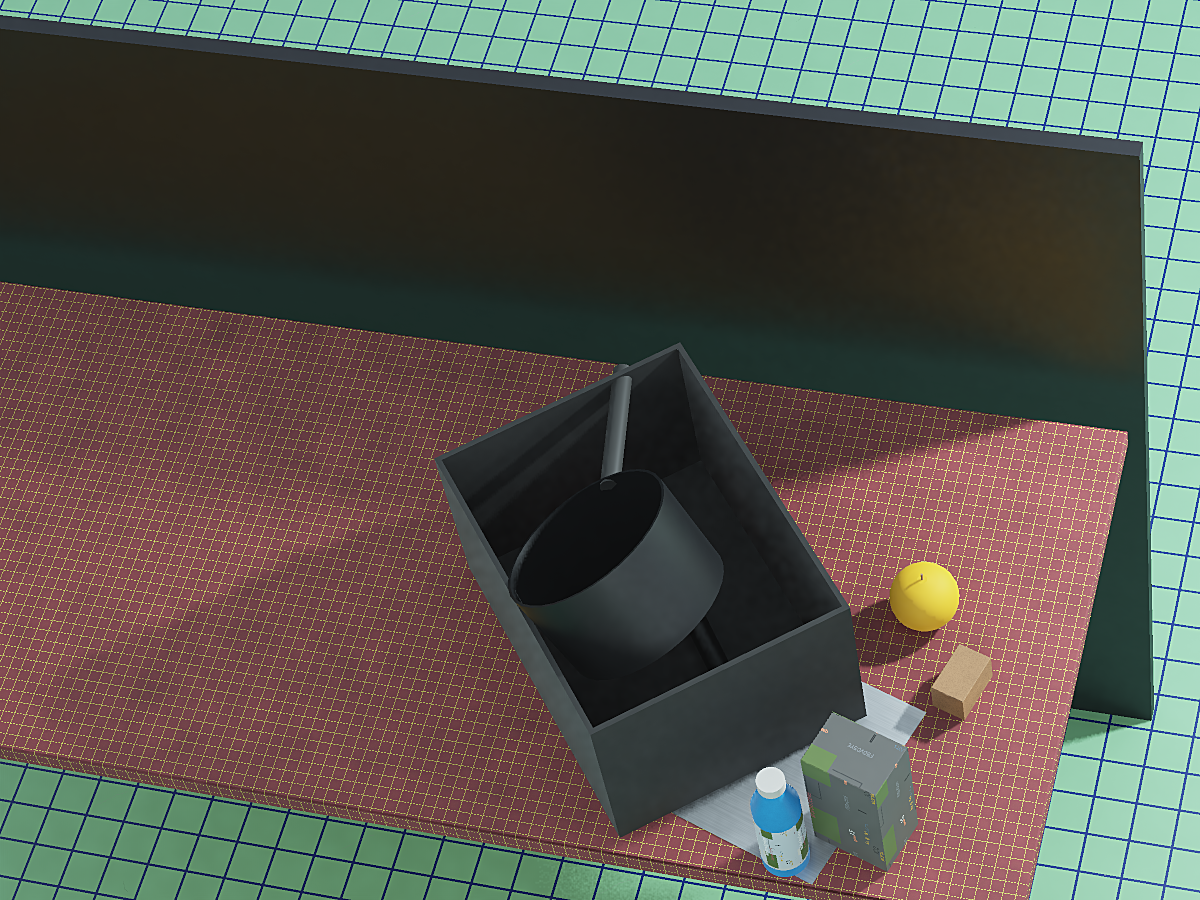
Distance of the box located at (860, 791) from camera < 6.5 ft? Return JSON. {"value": false}
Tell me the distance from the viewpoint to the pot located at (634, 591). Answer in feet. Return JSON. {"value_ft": 11.4}
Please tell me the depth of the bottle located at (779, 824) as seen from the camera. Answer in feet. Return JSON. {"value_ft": 11.5}
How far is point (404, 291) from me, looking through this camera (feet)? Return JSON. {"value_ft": 13.4}
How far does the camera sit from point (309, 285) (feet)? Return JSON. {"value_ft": 13.6}
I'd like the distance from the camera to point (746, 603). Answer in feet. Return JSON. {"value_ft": 12.4}
